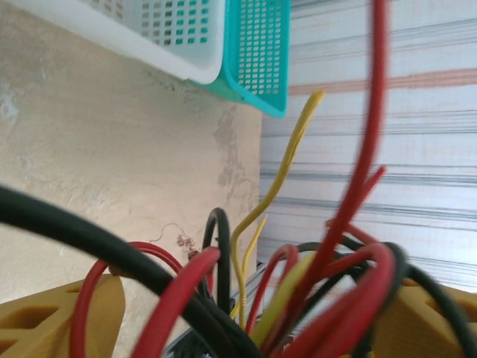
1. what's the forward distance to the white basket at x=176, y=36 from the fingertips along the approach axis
11 inches.
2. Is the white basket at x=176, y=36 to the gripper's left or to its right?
Left.
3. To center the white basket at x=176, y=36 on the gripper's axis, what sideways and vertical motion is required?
3 inches to the left / 3 inches up.
